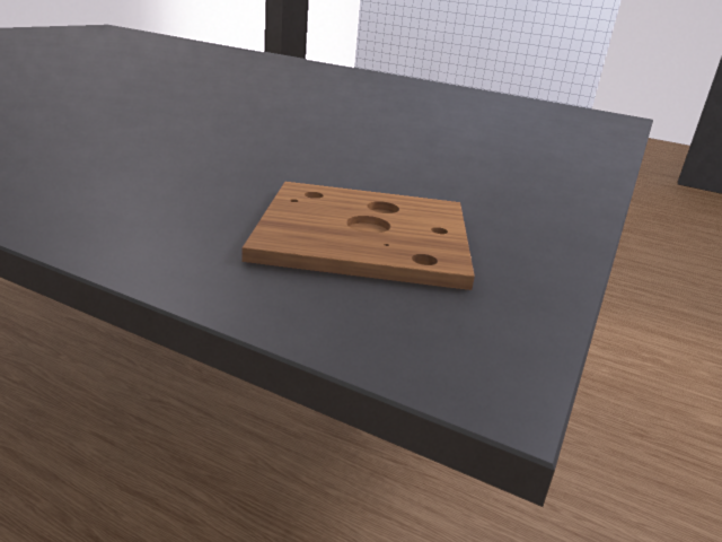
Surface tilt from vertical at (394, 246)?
90 degrees
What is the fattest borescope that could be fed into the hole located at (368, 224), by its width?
4.0 cm
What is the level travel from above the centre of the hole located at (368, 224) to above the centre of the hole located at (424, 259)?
7.8 cm
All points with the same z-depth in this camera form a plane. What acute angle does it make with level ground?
63 degrees
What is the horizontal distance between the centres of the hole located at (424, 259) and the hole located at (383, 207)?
11.4 cm
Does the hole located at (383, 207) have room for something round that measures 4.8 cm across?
no
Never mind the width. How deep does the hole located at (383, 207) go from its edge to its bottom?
0.8 cm
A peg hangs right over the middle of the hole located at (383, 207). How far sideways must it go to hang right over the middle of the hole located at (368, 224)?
4.8 cm
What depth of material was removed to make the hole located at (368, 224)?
0.7 cm
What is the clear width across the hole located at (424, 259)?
2.1 cm
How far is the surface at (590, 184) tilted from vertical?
90 degrees
